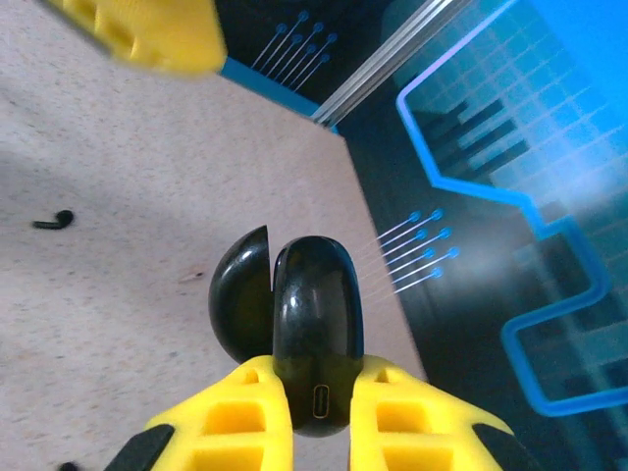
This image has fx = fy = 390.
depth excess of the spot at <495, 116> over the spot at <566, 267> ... 104 millimeters
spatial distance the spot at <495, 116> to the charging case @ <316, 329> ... 654 millimeters
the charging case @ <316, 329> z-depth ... 78 millimeters
